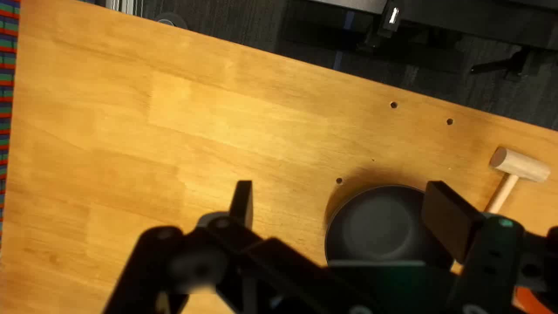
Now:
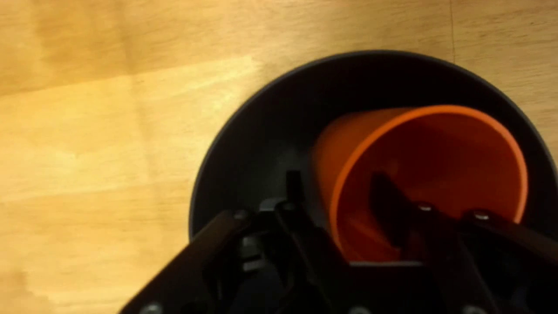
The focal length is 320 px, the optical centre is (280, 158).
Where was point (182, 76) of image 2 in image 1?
[294, 114]
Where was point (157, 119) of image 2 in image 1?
[274, 127]
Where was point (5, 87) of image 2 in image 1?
[209, 82]
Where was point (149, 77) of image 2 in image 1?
[279, 108]
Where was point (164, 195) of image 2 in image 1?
[262, 160]
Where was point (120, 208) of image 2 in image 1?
[239, 157]
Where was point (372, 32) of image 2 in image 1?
[380, 131]
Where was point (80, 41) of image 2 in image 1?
[255, 78]
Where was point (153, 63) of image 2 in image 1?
[283, 103]
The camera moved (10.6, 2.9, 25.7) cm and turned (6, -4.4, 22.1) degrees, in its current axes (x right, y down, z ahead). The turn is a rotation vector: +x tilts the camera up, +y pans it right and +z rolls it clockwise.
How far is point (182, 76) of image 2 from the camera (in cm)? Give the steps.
In image 1: (294, 114)
Lens distortion: small
Without the rotation = (294, 114) rotated by (-6, 4.4, -22.1) degrees = (307, 140)
Parallax in x = 307 - 182 = 125 px
Pixels from centre = 307 - 280 = 27 px
Depth = (focal length * move right - pixels from centre * move ahead) / parallax = (320 * 10.6 - 27 * 25.7) / 125 = (3392 - 693.9) / 125 = 2698.1 / 125 = 21.6 cm
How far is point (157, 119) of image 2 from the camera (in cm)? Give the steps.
In image 1: (274, 127)
Lens distortion: small
Without the rotation = (274, 127) rotated by (-6, 4.4, -22.1) degrees = (293, 160)
Parallax in x = 293 - 157 = 136 px
Pixels from centre = 293 - 280 = 13 px
Depth = (focal length * move right - pixels from centre * move ahead) / parallax = (320 * 10.6 - 13 * 25.7) / 136 = (3392 - 334.1) / 136 = 3057.9 / 136 = 22.5 cm
